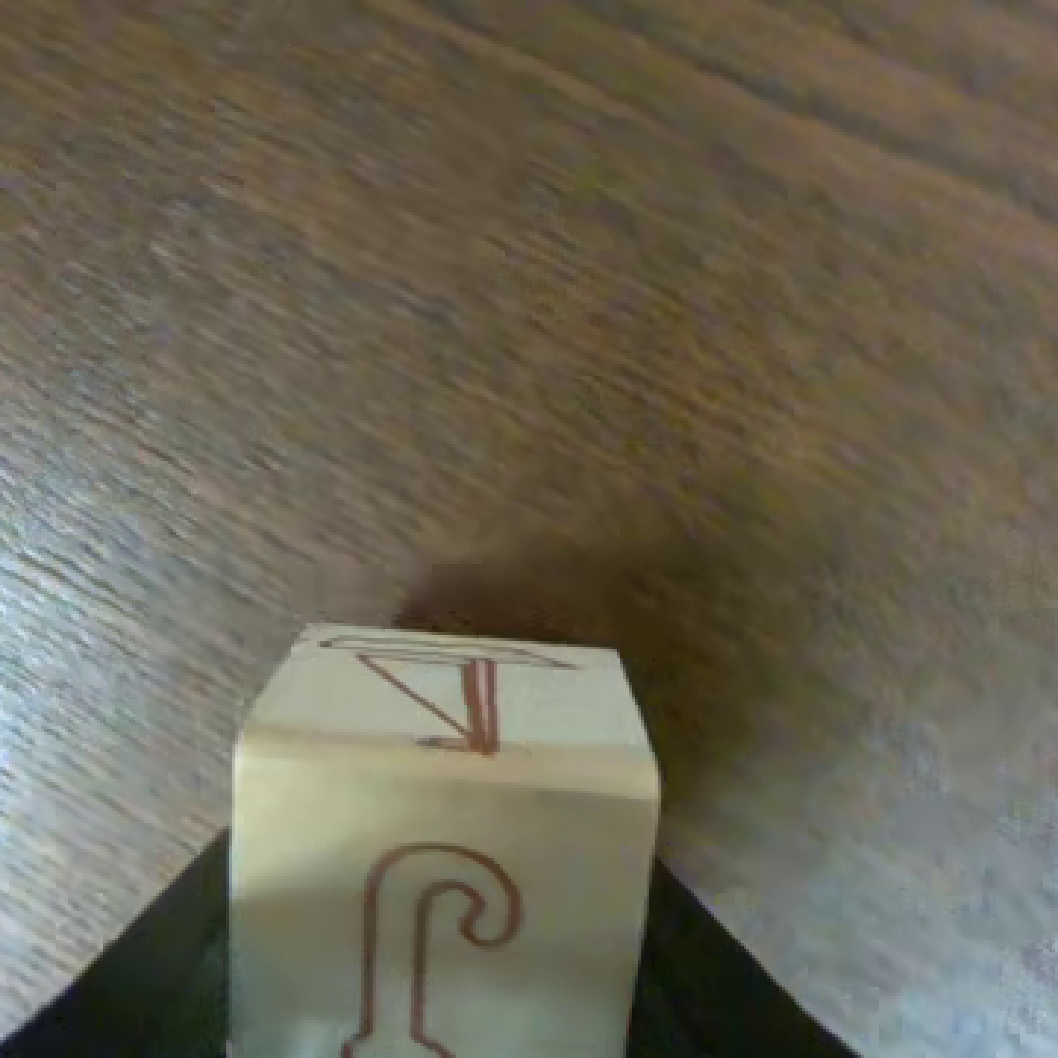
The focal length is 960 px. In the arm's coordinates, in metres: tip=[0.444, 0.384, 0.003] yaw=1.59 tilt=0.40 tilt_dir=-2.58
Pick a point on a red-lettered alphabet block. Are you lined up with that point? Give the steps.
Red-lettered alphabet block: at (448, 794)
Spot straight below the gripper: (421, 875)
Offset right in the image ≈ 0.007 m
Offset up in the image ≈ 0.019 m
Image right, in the arm's axes = (cos(yaw), sin(yaw)) = (cos(1.59), sin(1.59)) = (-0.019, 1.000)
Image up, in the arm's axes = (-sin(yaw), cos(yaw)) = (-1.000, -0.019)
Move = offset right * image right + offset up * image up = 0.007 * (-0.019, 1.000) + 0.019 * (-1.000, -0.019) = (-0.019, 0.007) m
New position = tip + move = (0.444, 0.384) + (-0.019, 0.007) = (0.425, 0.391) m
Distance to move = sqrt((-0.019)^2 + 0.007^2) = 0.02025 m
Lined up (within 0.02 m)? 0.02025 >= 0.02, so no
